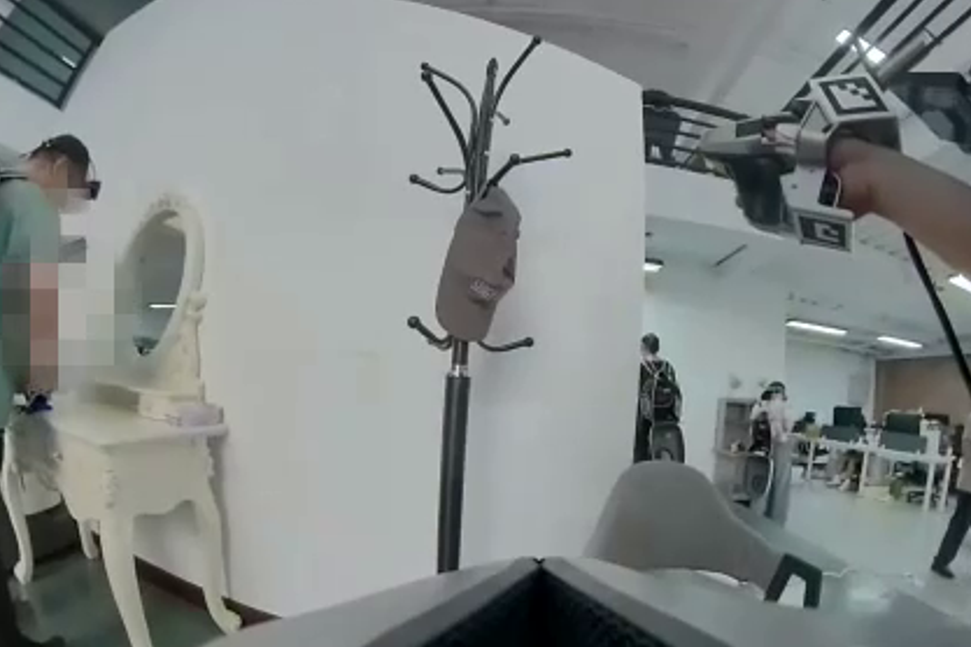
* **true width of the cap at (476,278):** 12.1cm
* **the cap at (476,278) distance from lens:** 57.6cm
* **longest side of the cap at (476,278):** 27.1cm
